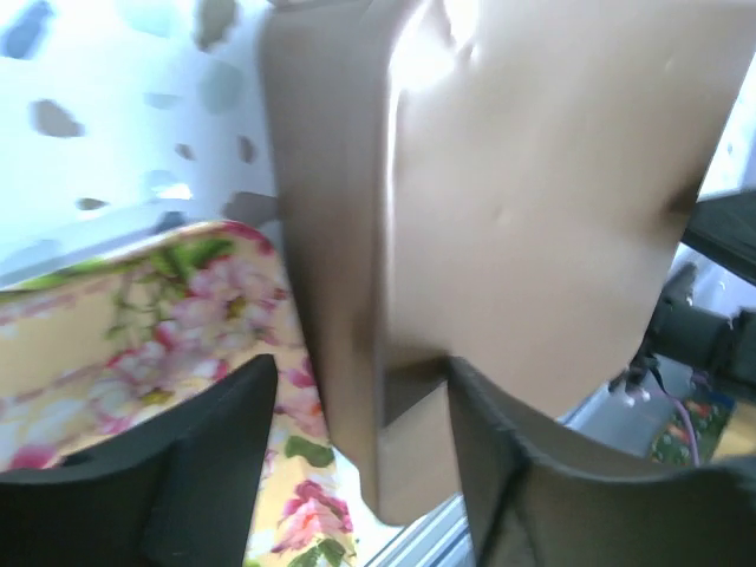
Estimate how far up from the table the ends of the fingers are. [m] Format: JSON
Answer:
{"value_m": 0.045}
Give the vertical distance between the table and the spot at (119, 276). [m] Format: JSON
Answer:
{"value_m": 0.000}
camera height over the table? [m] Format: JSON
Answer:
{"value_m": 0.144}
